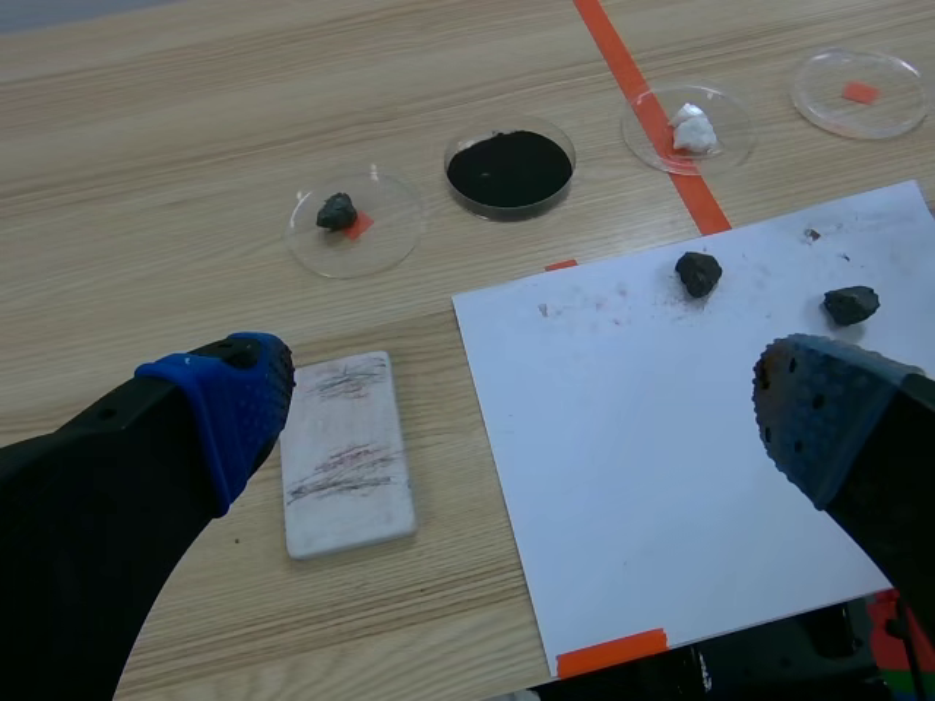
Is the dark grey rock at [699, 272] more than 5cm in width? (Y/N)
N
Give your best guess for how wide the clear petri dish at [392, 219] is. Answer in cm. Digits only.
9.5
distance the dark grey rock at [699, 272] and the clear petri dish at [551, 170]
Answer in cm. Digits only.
12.7
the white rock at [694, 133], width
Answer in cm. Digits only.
2.5
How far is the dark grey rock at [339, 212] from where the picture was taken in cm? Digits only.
36.9
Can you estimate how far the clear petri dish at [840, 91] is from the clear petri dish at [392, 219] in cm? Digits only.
33.8
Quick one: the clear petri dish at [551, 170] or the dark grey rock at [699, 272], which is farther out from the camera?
clear petri dish
